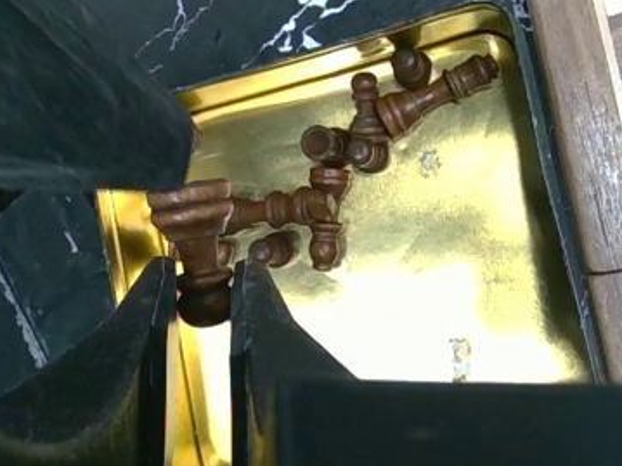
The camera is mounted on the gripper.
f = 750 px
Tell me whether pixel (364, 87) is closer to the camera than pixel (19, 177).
no
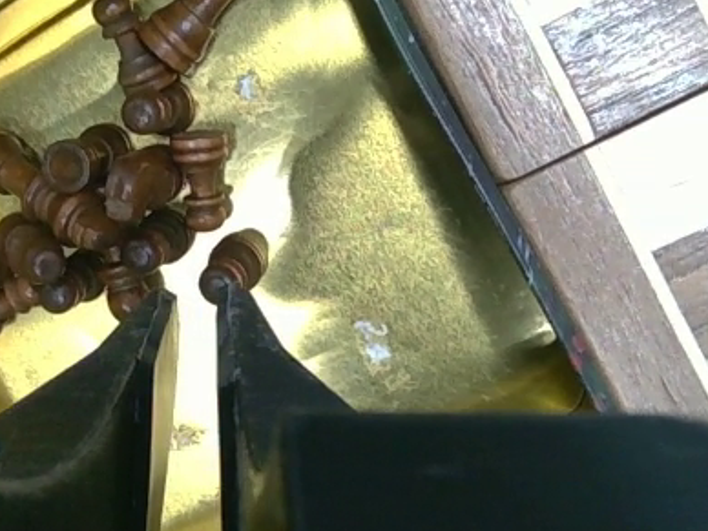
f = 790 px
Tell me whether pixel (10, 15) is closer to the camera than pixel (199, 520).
yes
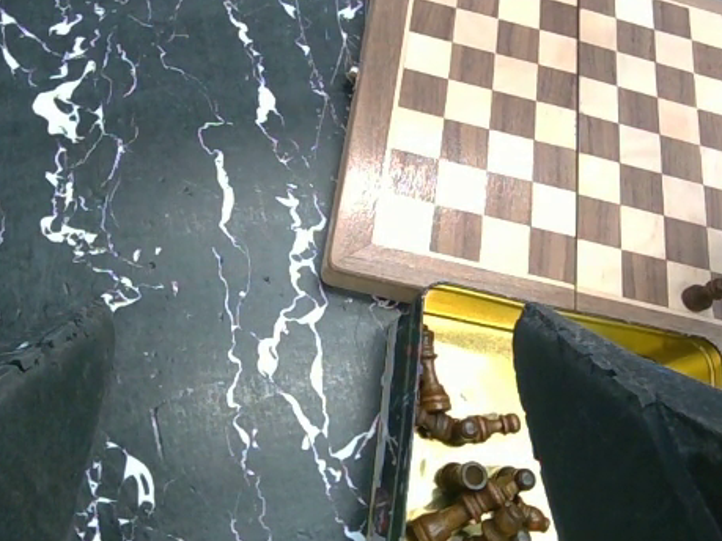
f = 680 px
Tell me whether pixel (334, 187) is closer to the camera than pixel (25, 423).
no
